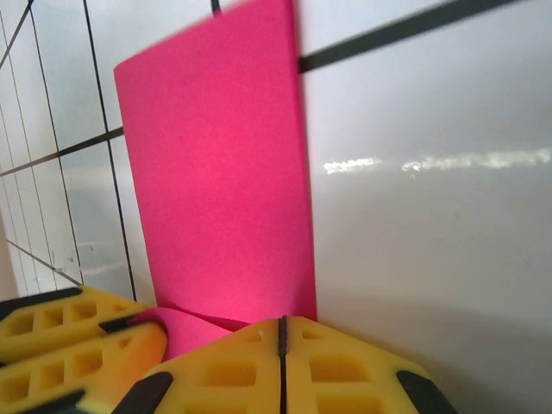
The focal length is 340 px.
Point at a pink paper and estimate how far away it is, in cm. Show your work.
Pixel: (210, 98)
Opposite edges: (202, 23), (230, 318)
Size in the image = sqrt((230 - 202)**2 + (318 - 23)**2) = 296 px
Real size ~ 9.5 cm
Distance = focal length * real size / size in the image = 340 * 9.5 / 296 = 10.9 cm
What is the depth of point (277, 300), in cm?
10.0
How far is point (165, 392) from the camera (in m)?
0.058
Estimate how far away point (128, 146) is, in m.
0.152
